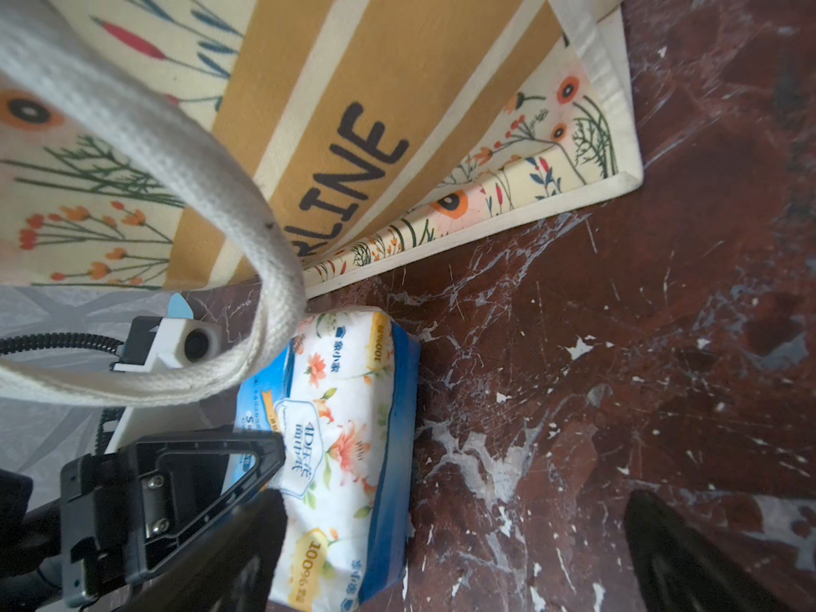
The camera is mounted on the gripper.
<question>In the direction the gripper is pointing, how far off is the blue-white flowered pack near column 339, row 450?
[A] 175 millimeters [B] 99 millimeters [C] 307 millimeters [D] 57 millimeters</question>
<answer>D</answer>
<question>how far sideways is the blue-white flowered pack near column 339, row 450 from the tool tip
[A] right 55 millimeters [B] left 55 millimeters</question>
<answer>B</answer>
